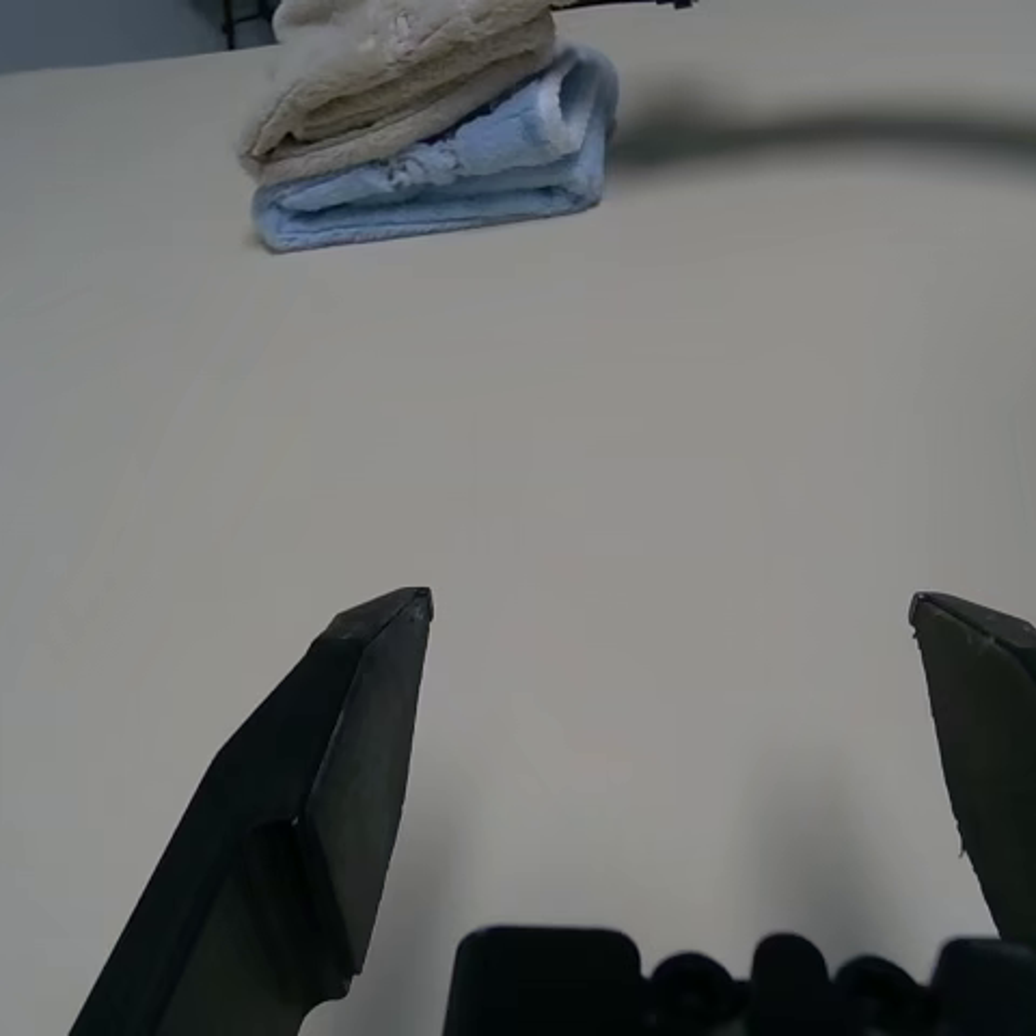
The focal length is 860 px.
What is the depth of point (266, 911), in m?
0.077
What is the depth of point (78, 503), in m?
0.303
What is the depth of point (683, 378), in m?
0.299
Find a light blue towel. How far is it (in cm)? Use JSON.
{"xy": [527, 160], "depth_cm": 39.6}
